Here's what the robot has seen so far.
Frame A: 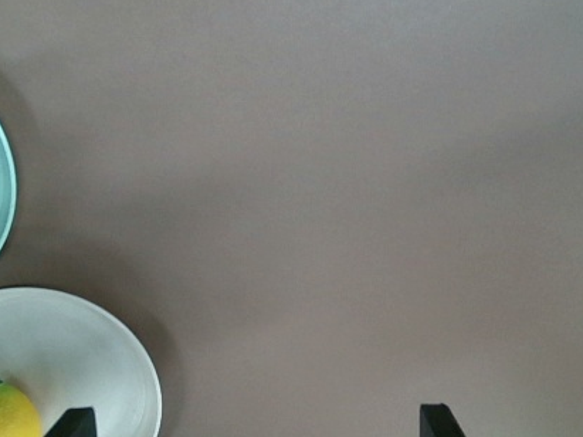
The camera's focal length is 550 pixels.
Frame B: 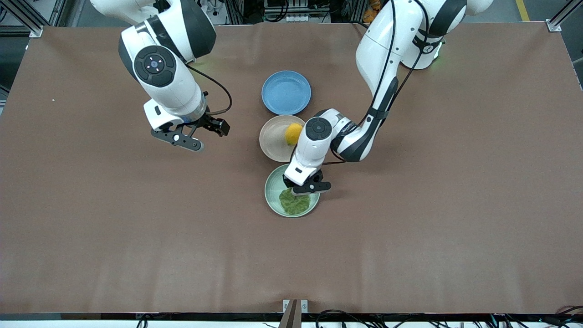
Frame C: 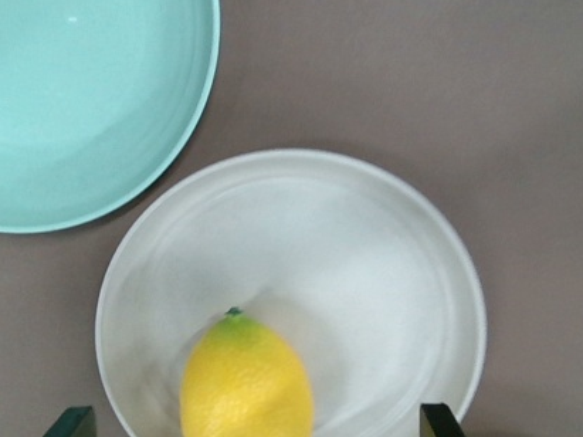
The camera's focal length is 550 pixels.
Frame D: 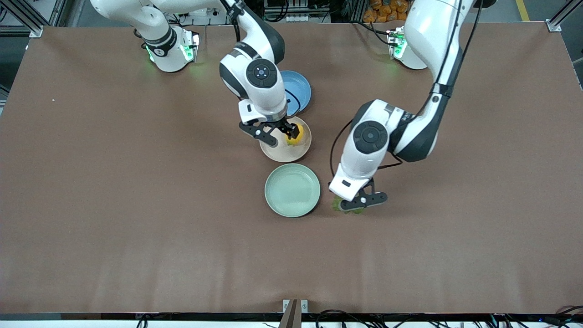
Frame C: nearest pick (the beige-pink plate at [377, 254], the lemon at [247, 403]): the lemon
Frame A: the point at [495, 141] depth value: 43.0 centimeters
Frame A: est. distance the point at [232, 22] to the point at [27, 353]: 30.0 centimeters
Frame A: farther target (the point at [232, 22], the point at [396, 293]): the point at [396, 293]
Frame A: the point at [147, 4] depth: 38.6 centimeters
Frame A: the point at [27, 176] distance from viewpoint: 40.9 centimeters
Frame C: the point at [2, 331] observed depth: 30.9 centimeters
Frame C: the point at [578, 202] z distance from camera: 28.7 centimeters
